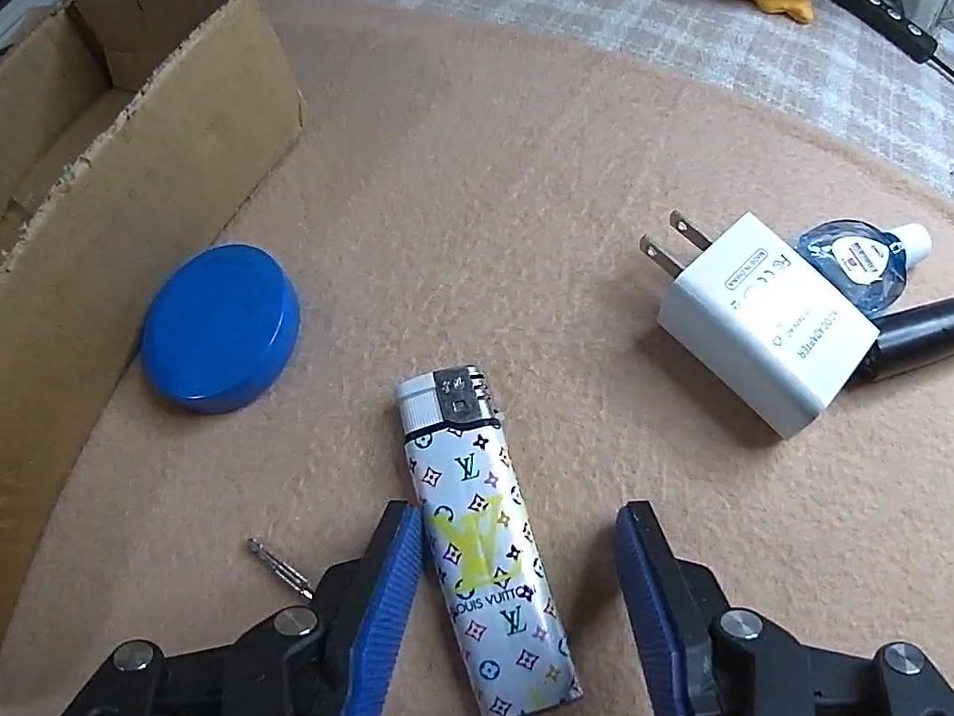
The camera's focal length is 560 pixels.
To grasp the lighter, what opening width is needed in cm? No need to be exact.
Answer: 2cm
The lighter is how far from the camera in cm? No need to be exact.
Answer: 12cm
